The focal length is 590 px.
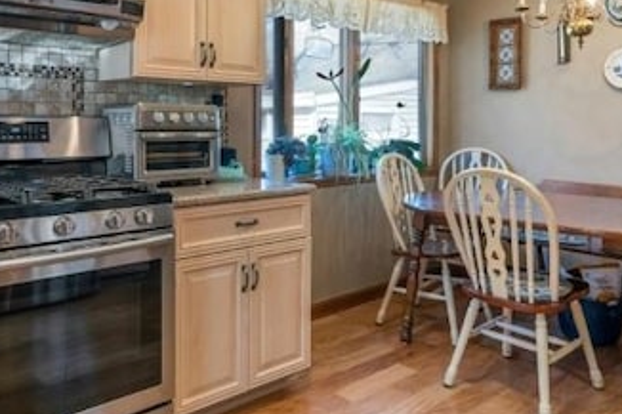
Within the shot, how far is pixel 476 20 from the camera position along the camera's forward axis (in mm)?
4202

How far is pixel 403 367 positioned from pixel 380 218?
4.29 ft

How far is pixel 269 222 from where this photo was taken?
2397mm

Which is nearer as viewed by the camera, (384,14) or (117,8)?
(117,8)

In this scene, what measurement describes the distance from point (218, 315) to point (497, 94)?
110 inches

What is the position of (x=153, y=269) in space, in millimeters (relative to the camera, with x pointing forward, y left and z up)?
(2010, 530, -203)

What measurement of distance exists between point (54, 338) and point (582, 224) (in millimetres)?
2045

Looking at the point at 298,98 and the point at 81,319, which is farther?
the point at 298,98

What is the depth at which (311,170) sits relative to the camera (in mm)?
3676

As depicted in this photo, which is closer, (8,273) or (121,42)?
(8,273)

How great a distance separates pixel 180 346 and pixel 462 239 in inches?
49.0

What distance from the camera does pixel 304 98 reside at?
11.8 feet

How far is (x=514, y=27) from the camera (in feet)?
13.1

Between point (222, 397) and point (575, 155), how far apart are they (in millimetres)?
2764

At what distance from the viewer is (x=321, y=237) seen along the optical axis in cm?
366

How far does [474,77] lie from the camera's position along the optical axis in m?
4.28

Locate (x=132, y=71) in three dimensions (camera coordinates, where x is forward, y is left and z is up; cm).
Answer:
(223, 70, 53)

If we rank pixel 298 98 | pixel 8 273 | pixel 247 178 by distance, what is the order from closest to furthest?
pixel 8 273
pixel 247 178
pixel 298 98

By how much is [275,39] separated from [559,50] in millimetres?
1880

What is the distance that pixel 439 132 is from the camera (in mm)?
4390

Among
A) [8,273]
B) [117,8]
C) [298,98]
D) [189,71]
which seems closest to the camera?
[8,273]

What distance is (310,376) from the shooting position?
9.15 ft

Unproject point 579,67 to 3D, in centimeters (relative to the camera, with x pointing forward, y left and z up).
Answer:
(375, -173, 91)
